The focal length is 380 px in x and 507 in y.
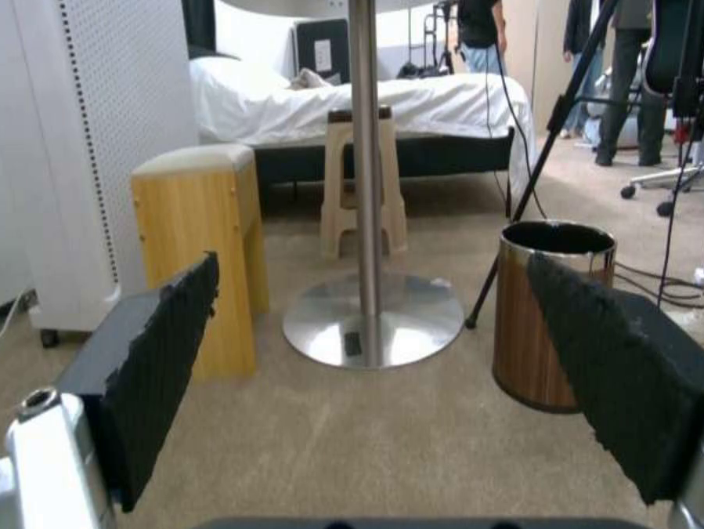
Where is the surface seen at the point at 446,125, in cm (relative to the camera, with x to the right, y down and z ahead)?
(39.5, -43.7, 159.9)

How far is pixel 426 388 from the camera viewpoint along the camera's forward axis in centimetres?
88.7

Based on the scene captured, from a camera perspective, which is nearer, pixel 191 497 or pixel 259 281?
pixel 191 497

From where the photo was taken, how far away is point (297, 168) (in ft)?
5.94

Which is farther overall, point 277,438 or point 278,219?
point 278,219

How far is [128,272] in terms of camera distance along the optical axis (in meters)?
1.15

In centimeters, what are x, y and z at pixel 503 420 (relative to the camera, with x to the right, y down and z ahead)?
(31.2, 24.2, 78.6)

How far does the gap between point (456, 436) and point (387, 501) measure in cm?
19.2

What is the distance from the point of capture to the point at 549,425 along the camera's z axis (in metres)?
0.77

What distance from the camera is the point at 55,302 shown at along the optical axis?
113.8cm

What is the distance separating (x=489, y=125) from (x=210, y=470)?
1.43 metres

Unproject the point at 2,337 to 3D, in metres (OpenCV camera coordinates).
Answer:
(-1.145, 0.179, 1.212)

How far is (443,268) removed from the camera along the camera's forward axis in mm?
1525

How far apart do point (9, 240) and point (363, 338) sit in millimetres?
1251

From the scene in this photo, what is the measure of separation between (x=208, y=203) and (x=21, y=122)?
624 millimetres

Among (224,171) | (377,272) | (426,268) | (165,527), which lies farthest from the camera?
(426,268)

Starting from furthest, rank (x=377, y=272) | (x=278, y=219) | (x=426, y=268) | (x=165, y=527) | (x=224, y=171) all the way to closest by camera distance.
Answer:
1. (x=278, y=219)
2. (x=426, y=268)
3. (x=377, y=272)
4. (x=224, y=171)
5. (x=165, y=527)

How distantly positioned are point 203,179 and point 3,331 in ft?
3.04

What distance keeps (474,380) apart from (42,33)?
50.45 inches

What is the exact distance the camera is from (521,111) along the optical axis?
1.61 meters

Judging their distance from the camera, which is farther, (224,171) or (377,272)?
(377,272)

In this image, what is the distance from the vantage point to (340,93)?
173.5cm

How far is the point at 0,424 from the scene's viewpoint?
863 millimetres
